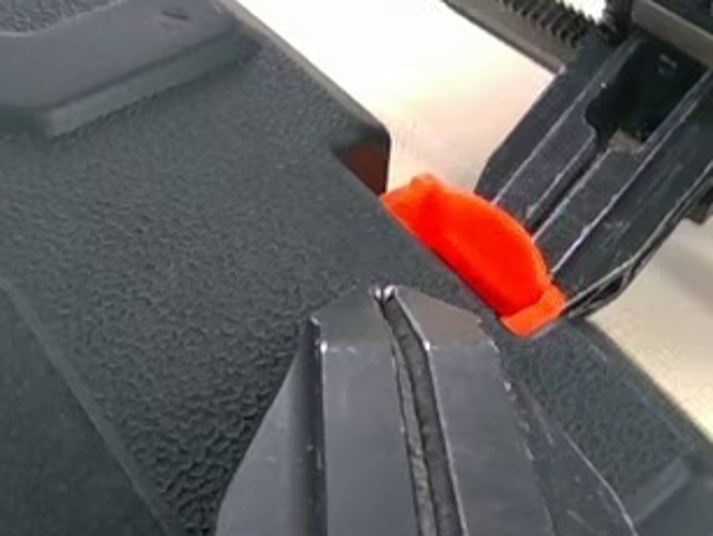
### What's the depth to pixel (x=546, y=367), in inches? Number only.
4.8

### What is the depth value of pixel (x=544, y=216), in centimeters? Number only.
14.9

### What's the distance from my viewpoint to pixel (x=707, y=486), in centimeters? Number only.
11.6

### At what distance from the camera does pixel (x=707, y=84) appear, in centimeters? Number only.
15.6

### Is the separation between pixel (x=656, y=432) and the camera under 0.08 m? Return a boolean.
False

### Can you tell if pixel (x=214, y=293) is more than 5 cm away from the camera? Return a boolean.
True

